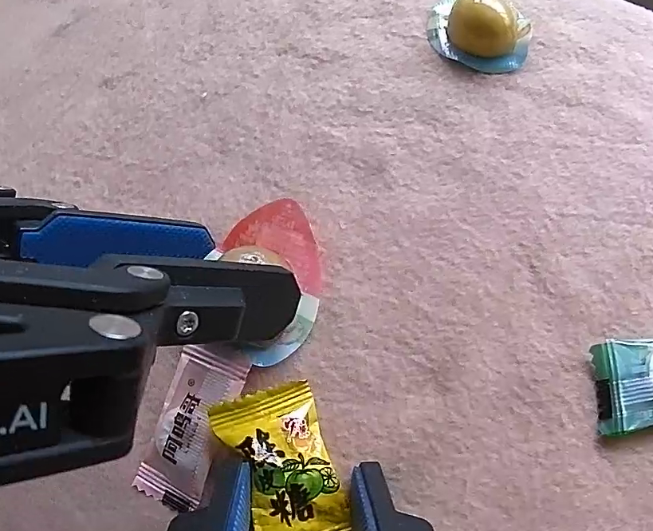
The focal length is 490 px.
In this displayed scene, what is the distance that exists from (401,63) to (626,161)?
0.284ft

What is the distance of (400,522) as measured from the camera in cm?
8.6

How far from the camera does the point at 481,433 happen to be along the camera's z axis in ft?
0.391

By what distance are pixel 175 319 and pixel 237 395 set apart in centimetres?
4.9

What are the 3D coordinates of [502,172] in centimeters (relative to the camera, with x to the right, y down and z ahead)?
(5.5, -3.1, 14.7)

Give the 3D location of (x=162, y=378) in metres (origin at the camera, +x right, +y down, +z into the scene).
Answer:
(-0.050, 0.033, 0.140)

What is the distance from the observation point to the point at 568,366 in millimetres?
121

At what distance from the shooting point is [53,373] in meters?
0.047

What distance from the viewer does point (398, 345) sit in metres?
0.133

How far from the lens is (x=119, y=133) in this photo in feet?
0.611

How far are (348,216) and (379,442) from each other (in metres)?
0.068

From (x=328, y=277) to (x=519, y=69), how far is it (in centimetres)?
10.7

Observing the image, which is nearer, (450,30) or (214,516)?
(214,516)

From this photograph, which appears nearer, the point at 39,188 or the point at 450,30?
the point at 450,30

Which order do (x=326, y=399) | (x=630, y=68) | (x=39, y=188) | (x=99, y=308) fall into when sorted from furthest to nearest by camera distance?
1. (x=39, y=188)
2. (x=630, y=68)
3. (x=326, y=399)
4. (x=99, y=308)

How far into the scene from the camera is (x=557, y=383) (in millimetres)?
120

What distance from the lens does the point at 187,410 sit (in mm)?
130

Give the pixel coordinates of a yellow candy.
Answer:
(288, 477)
